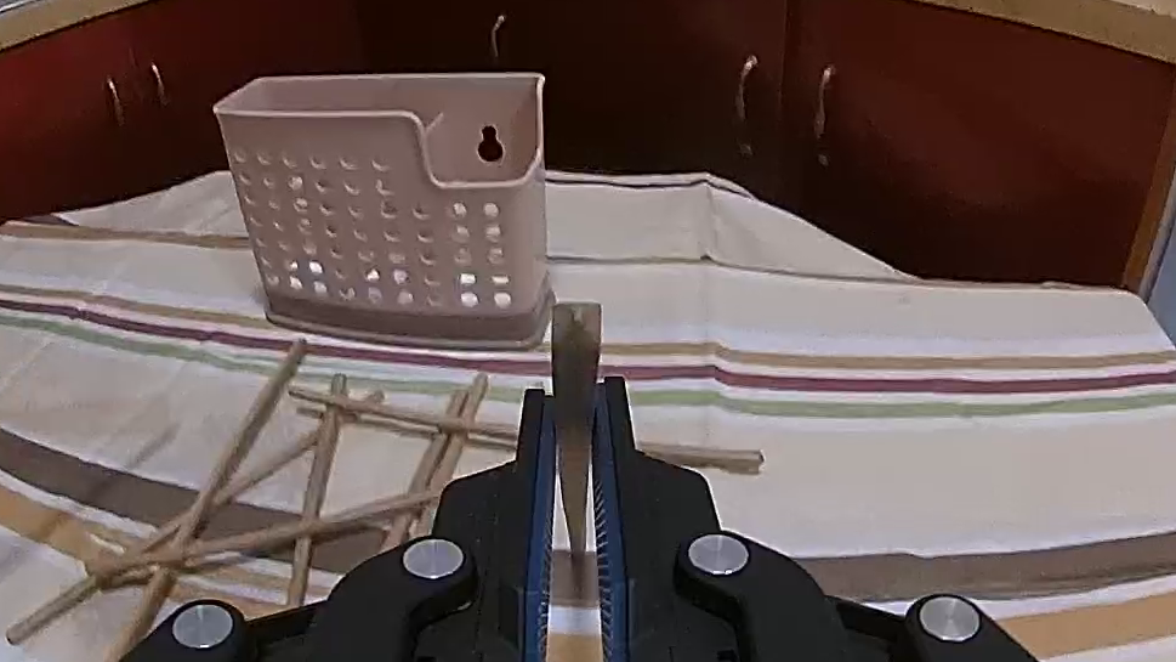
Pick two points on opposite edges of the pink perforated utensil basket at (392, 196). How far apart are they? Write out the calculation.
Real size ≈ 15.5 cm
Edges: (381, 76), (384, 339)
Size in pixels = sqrt((384 - 381)^2 + (339 - 76)^2) = 263 px
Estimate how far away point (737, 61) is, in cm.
71.9
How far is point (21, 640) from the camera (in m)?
0.228
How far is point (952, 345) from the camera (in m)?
0.403
